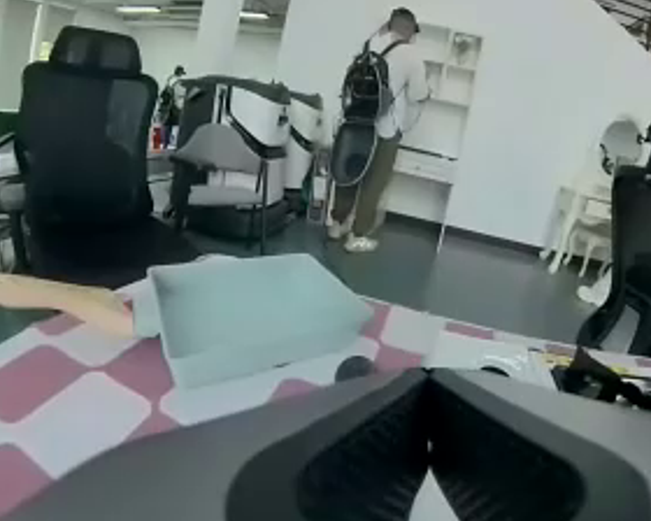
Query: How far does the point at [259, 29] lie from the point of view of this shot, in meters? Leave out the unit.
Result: 4.673
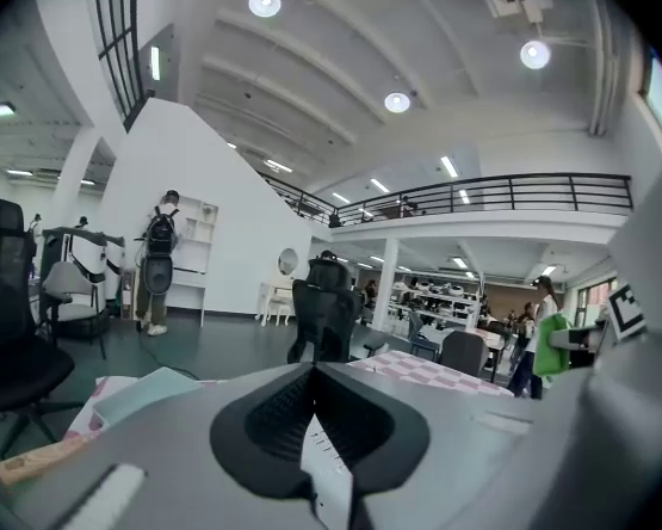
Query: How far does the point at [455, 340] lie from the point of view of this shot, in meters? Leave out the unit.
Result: 1.414
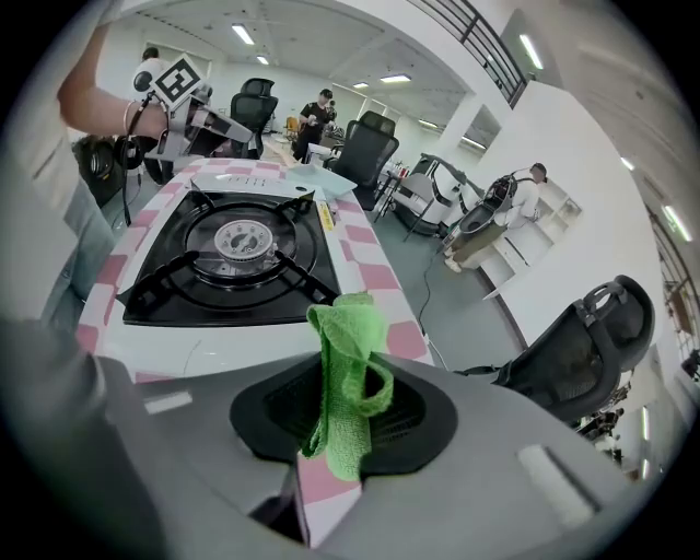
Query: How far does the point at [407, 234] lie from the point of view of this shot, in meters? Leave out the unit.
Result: 2.219
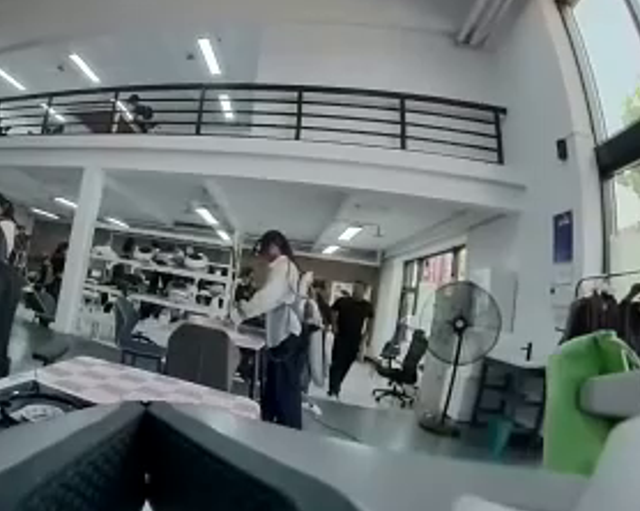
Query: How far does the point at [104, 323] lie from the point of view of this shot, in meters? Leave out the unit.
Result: 4.125
